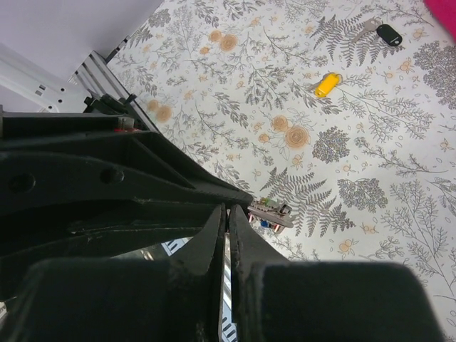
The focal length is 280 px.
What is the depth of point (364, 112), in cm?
44.9
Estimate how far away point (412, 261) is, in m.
0.380
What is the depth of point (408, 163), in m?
0.408
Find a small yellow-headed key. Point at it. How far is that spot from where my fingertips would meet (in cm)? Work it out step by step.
Where the fingertips would meet: pixel (229, 209), depth ≈ 14.9 cm
Small yellow-headed key: pixel (331, 80), depth ≈ 47.6 cm
Ahead = object depth − fingertip depth = 47.6 − 14.9 = 32.7 cm
Right of the fingertips ≈ 17.4 cm
Down from the fingertips ≈ -18.0 cm
Straight-line distance = √(ahead² + right² + down²) = √(32.7² + 17.4² + (-18.0)²) = 41.2 cm
